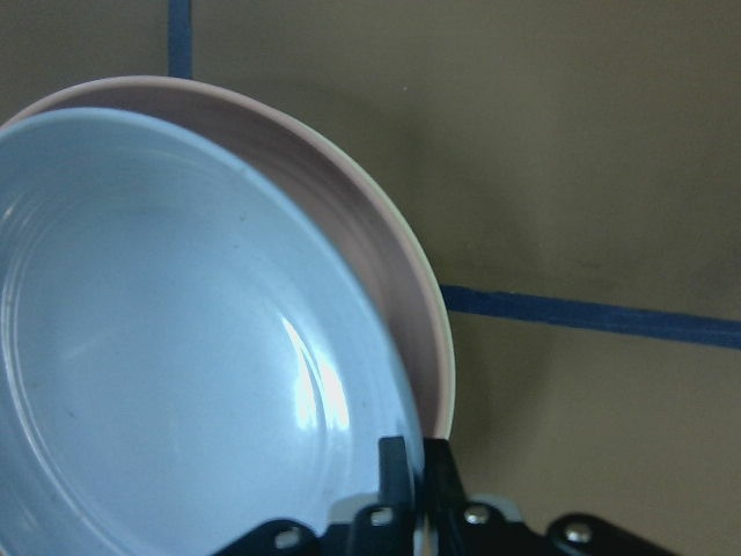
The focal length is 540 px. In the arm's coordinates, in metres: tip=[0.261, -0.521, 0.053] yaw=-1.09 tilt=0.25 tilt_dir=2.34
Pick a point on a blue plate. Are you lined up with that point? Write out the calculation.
Blue plate: at (204, 385)
Going straight down, the gripper lands at: (431, 422)
Error right in the picture ≈ -0.083 m
Error up in the picture ≈ 0.013 m
Picture right, in the arm's axes = (cos(yaw), sin(yaw)) = (cos(-1.09), sin(-1.09)) = (0.462, -0.887)
Picture up, in the arm's axes = (-sin(yaw), cos(yaw)) = (0.887, 0.462)
Move = error right × picture right + error up × picture up = -0.083 × (0.462, -0.887) + 0.013 × (0.887, 0.462) = (-0.027, 0.080) m
Target = tip + move = (0.261, -0.521) + (-0.027, 0.080) = (0.234, -0.441) m
Distance to move = √((-0.027)² + 0.080²) = 0.084 m
Lined up (within 0.02 m)? 0.084 ≥ 0.02, so no
